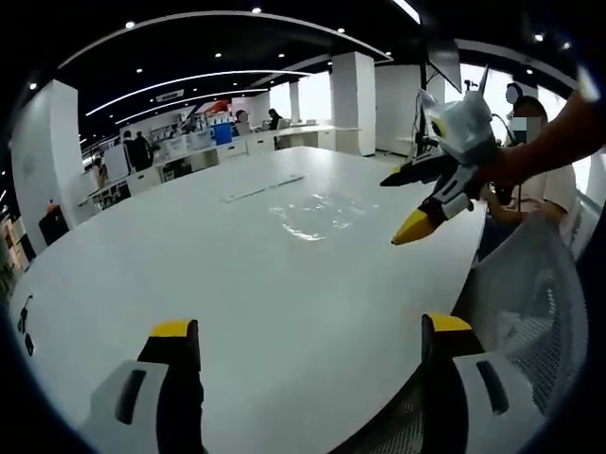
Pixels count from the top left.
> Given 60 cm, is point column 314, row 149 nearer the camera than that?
Nope.
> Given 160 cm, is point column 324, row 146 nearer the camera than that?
Nope.
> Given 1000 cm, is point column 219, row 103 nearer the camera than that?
Yep.
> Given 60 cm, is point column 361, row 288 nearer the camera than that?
Yep.
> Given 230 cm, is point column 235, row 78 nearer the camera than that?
Nope.
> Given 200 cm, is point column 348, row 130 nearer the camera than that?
Nope.
